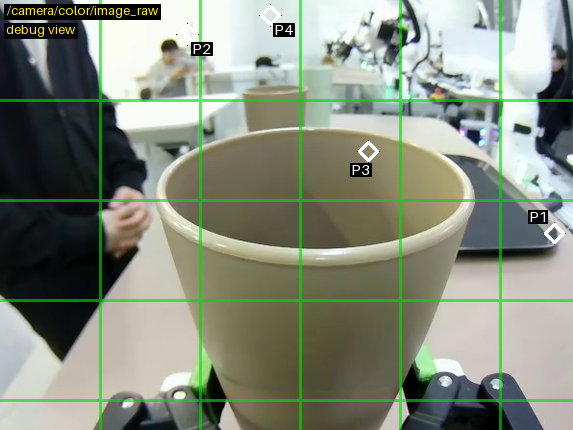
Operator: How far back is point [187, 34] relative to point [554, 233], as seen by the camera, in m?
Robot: Roughly 3.07 m
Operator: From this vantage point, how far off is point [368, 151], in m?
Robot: Roughly 0.11 m
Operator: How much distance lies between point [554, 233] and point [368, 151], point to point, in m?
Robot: Roughly 0.42 m
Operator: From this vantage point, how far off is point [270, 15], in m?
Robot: Roughly 4.30 m
